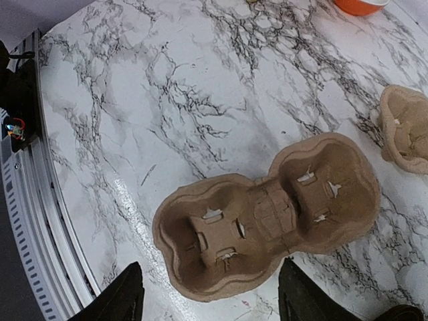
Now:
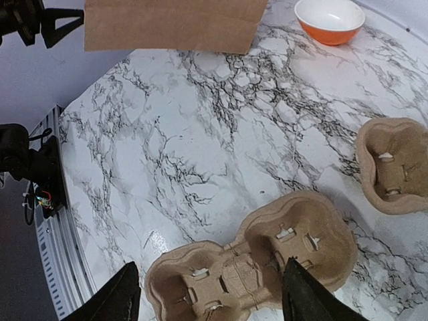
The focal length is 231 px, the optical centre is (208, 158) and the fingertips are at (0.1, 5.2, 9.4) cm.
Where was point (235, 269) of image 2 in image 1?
[271, 207]
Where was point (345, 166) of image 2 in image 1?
[361, 122]
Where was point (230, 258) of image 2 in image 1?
[262, 195]
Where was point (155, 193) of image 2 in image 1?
[159, 122]
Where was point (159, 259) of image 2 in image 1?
[174, 195]
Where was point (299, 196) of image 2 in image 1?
[333, 137]
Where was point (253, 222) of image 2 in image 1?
[287, 157]
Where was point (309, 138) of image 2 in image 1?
[329, 90]
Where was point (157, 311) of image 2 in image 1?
[169, 260]
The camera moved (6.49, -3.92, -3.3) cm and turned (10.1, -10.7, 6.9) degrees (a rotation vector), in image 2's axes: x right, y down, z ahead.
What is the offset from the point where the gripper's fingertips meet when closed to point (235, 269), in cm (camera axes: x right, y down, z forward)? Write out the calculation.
Match in image 1: (271, 207)
Lens distortion: large, but it mostly cancels out here
Without the rotation = (271, 207) rotated by (-10.1, 10.7, -6.9) degrees = (335, 245)
Shift in x = 335 - 235 = 100 px
Pixels from centre = 335 - 208 = 127 px
Depth = (focal length * move right - pixels from centre * move ahead) / shift = (231 * 6.49 - 127 * (-3.3)) / 100 = (1499.19 - (-419.1)) / 100 = 1918.29 / 100 = 19.2 cm
Right of the camera: about 2.5 cm
Down from the camera: about 10.1 cm
From the fingertips = (right, down, depth) - fingertips = (2.5, 10.1, 19.2) - (0.1, 5.2, 9.4) = (2.4, 4.9, 9.8) cm
Between the fingers? no
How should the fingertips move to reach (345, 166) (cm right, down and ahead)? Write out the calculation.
Match in image 1: (361, 122)
Lens distortion: too large to triangulate
Depth by eye: about 24.2 cm
Right of the camera: about 16.3 cm
Down from the camera: about 0.9 cm
From the fingertips = (right, down, depth) - fingertips = (16.3, 0.9, 24.2) - (0.1, 5.2, 9.4) = (16.2, -4.3, 14.8) cm
Between the fingers? no
